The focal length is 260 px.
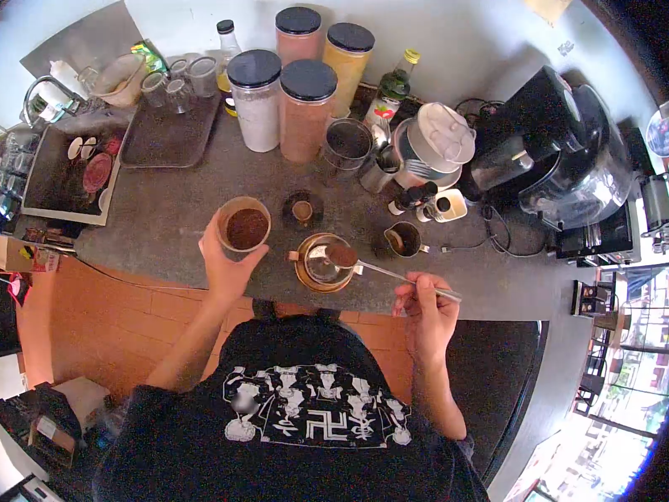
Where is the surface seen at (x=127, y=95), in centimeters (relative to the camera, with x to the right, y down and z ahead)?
(-58.1, -46.7, 45.6)

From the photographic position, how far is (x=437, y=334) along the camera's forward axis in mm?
298

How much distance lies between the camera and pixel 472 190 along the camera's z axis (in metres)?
0.64

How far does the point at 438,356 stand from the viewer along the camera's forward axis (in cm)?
31.0

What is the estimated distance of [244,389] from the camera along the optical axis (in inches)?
9.00

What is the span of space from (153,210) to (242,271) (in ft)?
1.03

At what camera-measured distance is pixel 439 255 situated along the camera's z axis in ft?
1.97

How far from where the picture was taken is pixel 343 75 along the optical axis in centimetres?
42.2

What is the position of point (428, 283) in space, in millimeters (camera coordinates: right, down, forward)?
(121, 40, 313)

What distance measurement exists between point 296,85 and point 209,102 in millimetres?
336

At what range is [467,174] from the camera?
0.63 m

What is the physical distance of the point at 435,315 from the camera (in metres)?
0.30

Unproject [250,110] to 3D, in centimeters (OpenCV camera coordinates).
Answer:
(-14.1, -25.1, 38.7)

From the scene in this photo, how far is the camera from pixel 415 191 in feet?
1.70

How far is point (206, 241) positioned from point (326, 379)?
0.955ft

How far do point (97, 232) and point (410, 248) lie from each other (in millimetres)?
798
